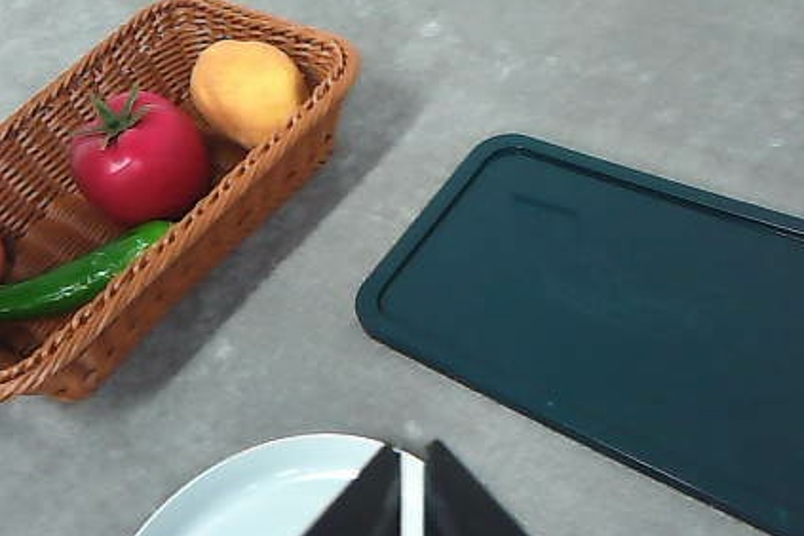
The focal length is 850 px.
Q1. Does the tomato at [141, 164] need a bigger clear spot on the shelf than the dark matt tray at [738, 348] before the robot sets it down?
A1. No.

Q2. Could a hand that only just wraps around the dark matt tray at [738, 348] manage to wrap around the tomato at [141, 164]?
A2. Yes.

